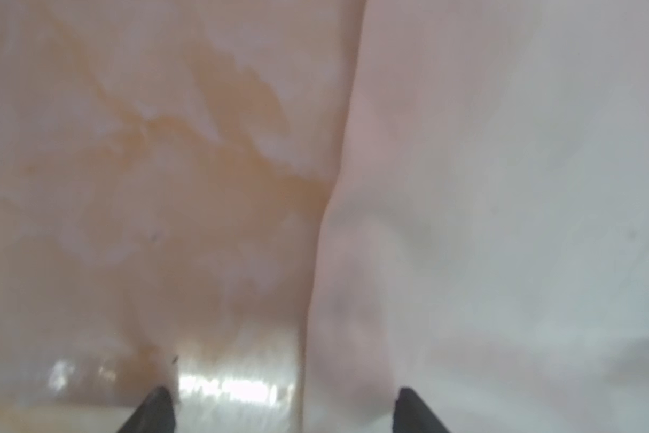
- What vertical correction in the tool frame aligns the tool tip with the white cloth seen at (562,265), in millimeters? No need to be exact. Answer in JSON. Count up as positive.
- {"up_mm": 27}
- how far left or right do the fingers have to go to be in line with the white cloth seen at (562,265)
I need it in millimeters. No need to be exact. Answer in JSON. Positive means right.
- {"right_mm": 81}
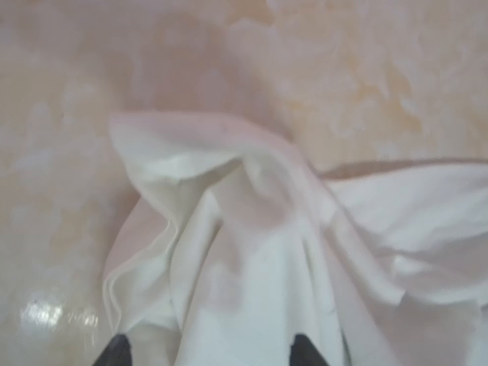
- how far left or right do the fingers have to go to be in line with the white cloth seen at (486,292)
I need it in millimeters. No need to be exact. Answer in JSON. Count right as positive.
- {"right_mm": 197}
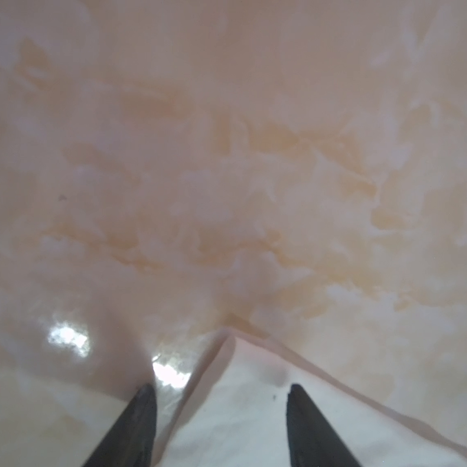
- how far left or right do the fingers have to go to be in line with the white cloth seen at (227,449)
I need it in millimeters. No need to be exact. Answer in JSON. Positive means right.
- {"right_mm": 4}
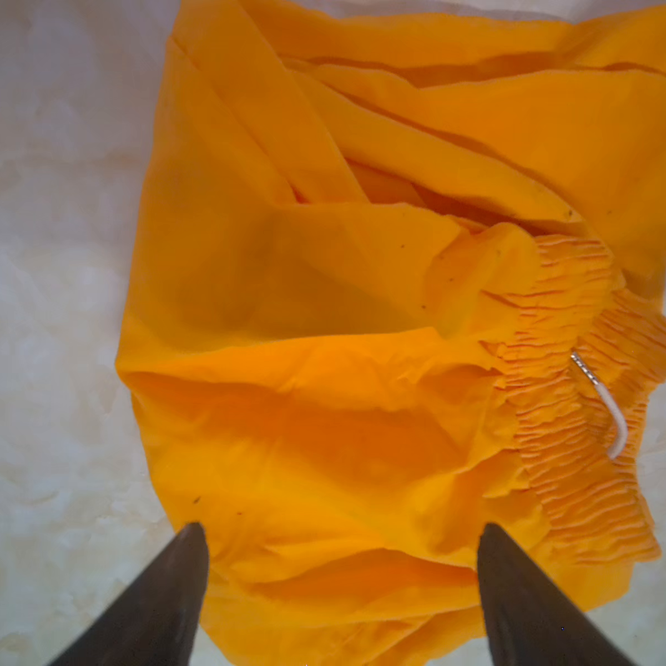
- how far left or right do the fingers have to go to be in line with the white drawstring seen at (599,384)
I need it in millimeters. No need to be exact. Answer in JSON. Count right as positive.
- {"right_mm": 124}
